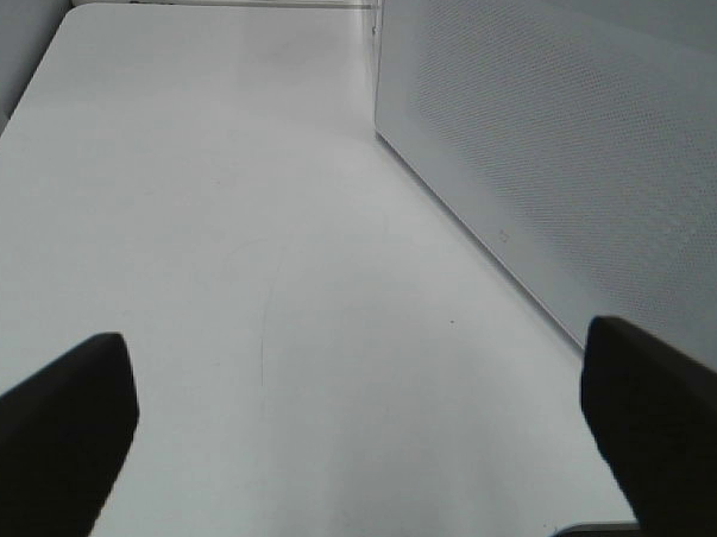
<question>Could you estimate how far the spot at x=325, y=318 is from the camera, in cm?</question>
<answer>Close to 41.5 centimetres.</answer>
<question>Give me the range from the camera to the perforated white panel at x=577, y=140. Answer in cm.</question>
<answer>Depth: 33.1 centimetres.</answer>
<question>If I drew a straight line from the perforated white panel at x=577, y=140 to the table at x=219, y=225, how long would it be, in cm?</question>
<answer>Best guess: 27.4 centimetres.</answer>
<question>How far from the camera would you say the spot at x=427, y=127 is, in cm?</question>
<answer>It's about 46.0 centimetres away.</answer>
